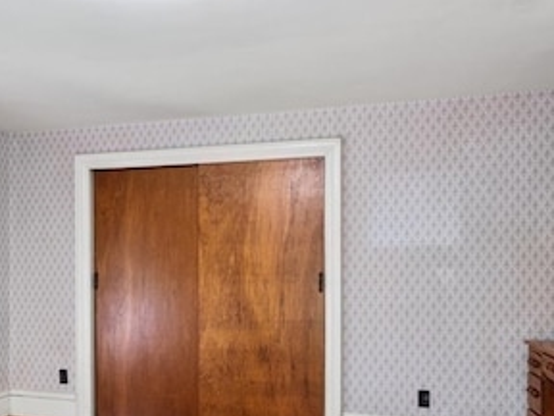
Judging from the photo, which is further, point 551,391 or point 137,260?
point 137,260

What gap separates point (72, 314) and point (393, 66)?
294 centimetres

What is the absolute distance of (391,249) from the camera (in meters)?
3.88

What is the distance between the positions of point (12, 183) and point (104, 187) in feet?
2.72

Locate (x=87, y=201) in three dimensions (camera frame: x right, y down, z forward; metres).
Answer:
(-1.50, -0.05, 4.30)

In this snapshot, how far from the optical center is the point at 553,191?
12.3 ft

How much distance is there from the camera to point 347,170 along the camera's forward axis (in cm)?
398

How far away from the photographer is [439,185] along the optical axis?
12.7 ft

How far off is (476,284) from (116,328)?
8.64ft

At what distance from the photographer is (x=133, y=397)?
13.5 ft

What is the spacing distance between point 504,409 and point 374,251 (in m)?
1.31

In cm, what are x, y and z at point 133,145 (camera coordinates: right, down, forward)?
(-112, -47, 432)

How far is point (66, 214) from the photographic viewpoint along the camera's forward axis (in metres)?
4.35

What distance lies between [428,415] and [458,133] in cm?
187

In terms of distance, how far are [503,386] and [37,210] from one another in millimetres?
3667

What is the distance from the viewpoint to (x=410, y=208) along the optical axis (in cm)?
390

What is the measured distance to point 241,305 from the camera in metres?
4.03

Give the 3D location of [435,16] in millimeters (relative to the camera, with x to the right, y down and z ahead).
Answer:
(685, -827, 2675)

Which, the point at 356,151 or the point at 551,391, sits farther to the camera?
the point at 356,151

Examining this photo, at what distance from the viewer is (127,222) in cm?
428
